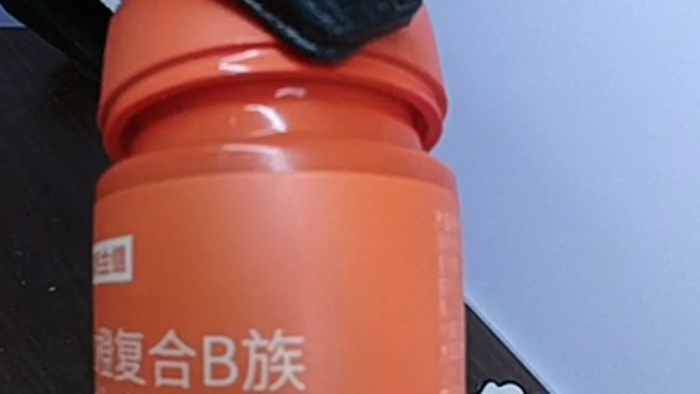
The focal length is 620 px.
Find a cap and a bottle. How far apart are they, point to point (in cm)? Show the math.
Cap: pixel (181, 35), depth ≈ 6.9 cm
Bottle: pixel (277, 287), depth ≈ 6.2 cm
Offset across the image ≈ 3.1 cm
Depth offset = 6.9 - 6.2 = 0.7 cm
Distance = sqrt(offset across the image^2 + depth offset^2) = sqrt(3.1^2 + 0.7^2) = 3.2 cm
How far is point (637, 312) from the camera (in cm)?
57.0
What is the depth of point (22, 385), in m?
0.355
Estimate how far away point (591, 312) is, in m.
0.603
